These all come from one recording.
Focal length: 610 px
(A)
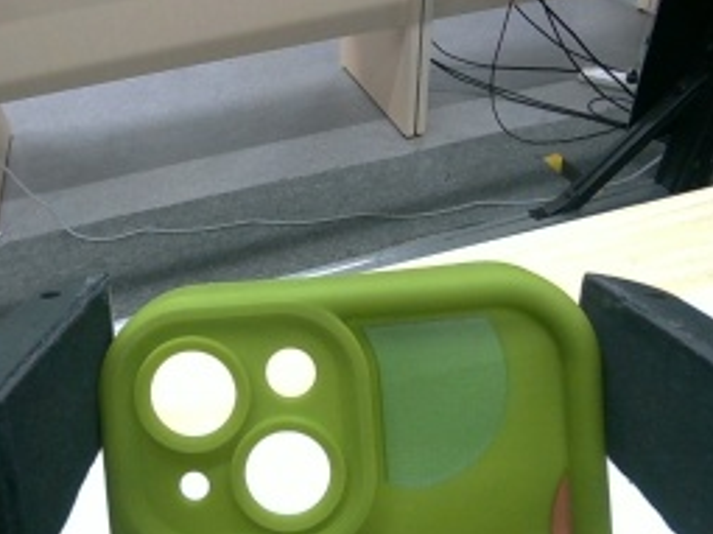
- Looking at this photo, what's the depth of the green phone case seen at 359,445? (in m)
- I'd estimate 0.09 m.
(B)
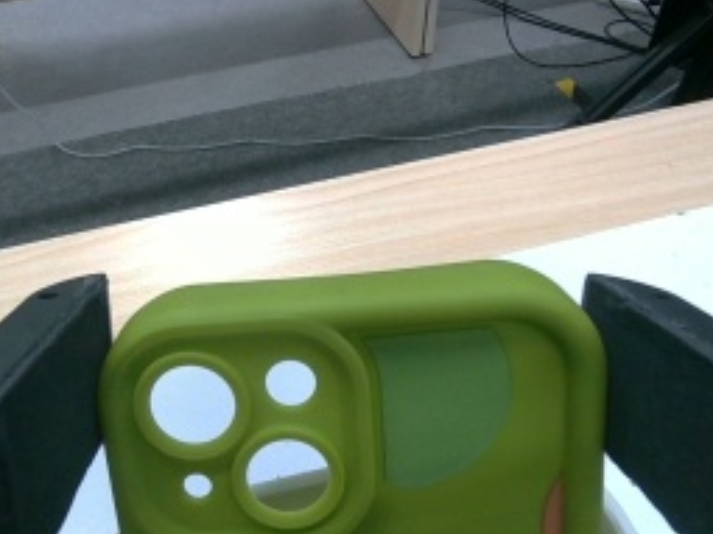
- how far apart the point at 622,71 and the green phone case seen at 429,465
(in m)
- Somewhere around 1.74 m.
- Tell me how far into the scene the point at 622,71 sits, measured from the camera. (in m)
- I'd say 1.61 m.
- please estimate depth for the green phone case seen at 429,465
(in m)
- Somewhere near 0.09 m.
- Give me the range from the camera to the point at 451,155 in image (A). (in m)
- Roughly 1.68 m.
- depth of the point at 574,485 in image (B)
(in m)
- About 0.09 m.
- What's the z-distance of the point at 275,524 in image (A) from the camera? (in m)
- 0.09 m or so.
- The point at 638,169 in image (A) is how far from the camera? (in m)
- Its depth is about 1.57 m.
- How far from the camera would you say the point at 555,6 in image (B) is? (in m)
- Looks like 1.83 m.
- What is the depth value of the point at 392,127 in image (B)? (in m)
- Roughly 1.46 m.
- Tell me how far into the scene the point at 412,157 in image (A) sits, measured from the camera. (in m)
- 1.67 m from the camera.
